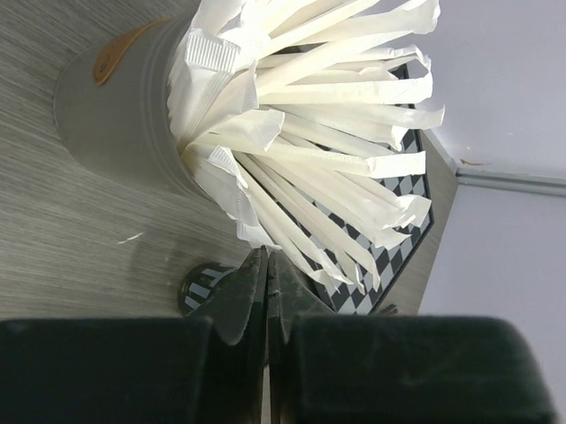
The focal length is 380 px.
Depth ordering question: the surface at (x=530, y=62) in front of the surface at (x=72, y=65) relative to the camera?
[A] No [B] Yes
A
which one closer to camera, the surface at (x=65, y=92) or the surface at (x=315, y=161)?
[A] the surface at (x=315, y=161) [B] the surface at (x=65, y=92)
A
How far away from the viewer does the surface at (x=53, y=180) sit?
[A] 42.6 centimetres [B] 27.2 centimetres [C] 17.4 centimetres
B
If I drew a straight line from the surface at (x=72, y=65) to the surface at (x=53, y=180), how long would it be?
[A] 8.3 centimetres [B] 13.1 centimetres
A
